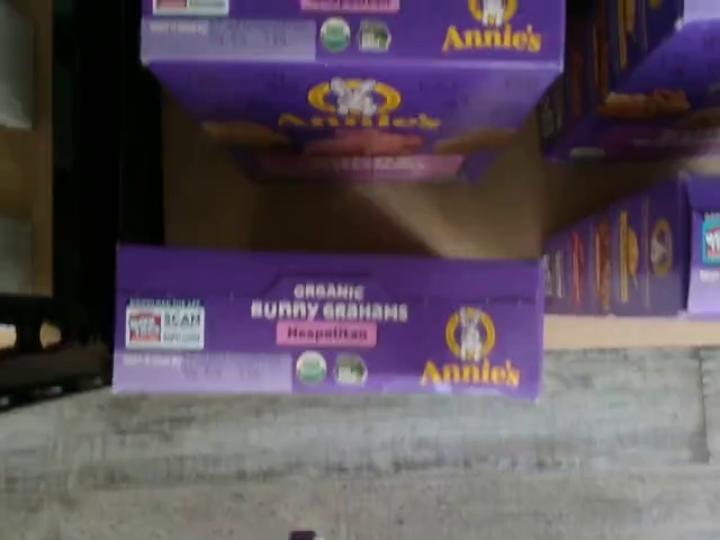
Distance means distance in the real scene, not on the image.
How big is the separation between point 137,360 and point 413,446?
0.984 feet

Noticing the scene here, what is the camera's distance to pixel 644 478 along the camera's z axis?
473mm

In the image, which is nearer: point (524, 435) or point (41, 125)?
point (41, 125)

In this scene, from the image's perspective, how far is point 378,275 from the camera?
0.215 meters

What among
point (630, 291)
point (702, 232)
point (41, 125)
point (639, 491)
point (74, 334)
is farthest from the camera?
point (639, 491)

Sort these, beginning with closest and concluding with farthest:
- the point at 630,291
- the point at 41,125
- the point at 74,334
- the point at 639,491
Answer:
1. the point at 630,291
2. the point at 74,334
3. the point at 41,125
4. the point at 639,491

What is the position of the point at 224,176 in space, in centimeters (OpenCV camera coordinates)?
(-9.2, -6.7, 43.1)

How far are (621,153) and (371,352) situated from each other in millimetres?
256

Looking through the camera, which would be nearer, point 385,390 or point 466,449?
point 385,390

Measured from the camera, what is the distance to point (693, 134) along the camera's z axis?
14.50 inches

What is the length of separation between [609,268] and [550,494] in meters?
0.242

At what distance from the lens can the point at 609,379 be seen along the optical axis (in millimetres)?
479

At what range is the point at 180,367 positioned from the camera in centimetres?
21.5

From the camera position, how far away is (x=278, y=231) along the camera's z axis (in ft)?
1.399

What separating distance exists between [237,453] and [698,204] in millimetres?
367

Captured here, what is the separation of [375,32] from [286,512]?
1.170ft

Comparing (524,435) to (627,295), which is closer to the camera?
(627,295)

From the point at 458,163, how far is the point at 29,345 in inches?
8.99

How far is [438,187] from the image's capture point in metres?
0.421

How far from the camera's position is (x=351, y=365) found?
0.213 m

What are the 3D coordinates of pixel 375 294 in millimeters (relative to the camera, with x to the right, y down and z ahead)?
(2, 4, 214)

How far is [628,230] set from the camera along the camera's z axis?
0.266 meters

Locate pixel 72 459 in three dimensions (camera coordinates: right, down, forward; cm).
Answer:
(-21.3, 12.7, 49.1)
